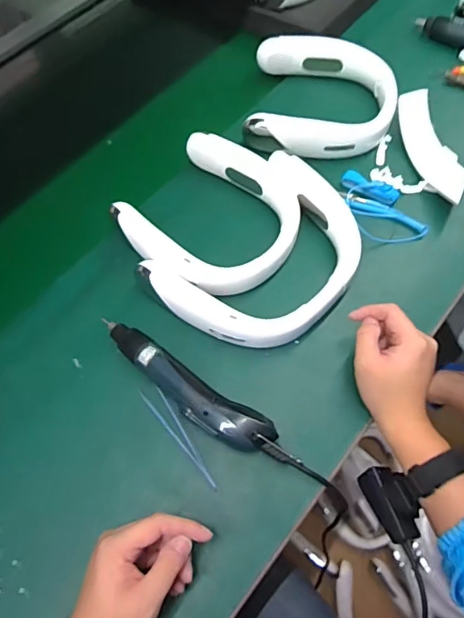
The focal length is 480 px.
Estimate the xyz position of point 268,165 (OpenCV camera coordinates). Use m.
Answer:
(0.047, -0.184, 0.609)

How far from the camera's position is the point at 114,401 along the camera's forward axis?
51.6cm

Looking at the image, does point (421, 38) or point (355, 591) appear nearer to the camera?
point (421, 38)

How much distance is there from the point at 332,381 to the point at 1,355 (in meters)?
0.376

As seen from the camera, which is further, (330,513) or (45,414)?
(330,513)

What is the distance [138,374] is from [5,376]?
5.93 inches

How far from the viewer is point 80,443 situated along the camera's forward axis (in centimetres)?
49.8

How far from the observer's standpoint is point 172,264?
0.536 m

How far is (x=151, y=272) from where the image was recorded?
529 millimetres

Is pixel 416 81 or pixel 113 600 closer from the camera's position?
pixel 113 600

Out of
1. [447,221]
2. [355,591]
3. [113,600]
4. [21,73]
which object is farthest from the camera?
[21,73]

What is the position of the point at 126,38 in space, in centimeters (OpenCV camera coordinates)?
(-43.0, -110.0, 193.2)

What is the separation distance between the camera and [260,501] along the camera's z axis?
0.462m

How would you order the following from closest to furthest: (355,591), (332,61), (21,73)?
(332,61) → (355,591) → (21,73)

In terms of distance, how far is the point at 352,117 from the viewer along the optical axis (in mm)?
729

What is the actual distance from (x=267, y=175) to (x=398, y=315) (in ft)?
0.828

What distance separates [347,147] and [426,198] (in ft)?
0.410

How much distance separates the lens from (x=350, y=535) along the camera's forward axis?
3.585ft

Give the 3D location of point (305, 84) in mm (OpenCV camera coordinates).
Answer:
(117, -357, 755)

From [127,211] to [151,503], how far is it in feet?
1.075

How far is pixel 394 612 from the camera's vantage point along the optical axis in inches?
40.95

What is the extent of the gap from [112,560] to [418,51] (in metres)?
0.825

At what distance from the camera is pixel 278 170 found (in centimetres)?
60.5
